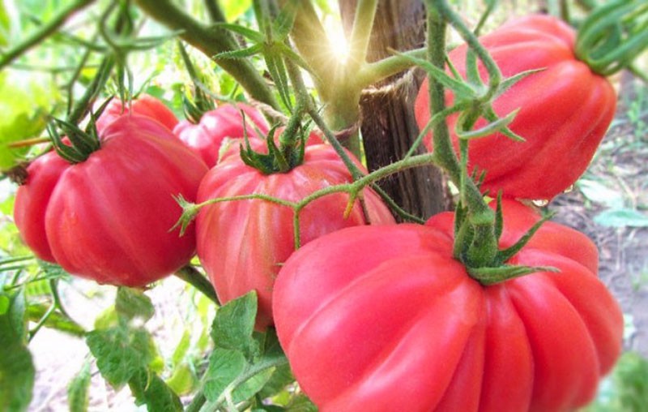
| the green sepal at (505, 272) observed depth (inches) | 13.5 |
| nearest pick (the green leaf at (120, 352), the tomato at (541, 106)) | tomato |
| the green calyx at (488, 251) camera range (inches) | 13.9 |
| point-to-point distance the spot at pixel (252, 199)–the tomato at (541, 106) (inches) | 5.2 |
| the spot at pixel (515, 199) distance from viewpoint (inches) | 16.4 |
| depth order the spot at pixel (361, 317) vs the spot at pixel (252, 199) - farther | spot at pixel (252, 199) |
| the spot at pixel (104, 194) camera range (inches) | 16.8 |
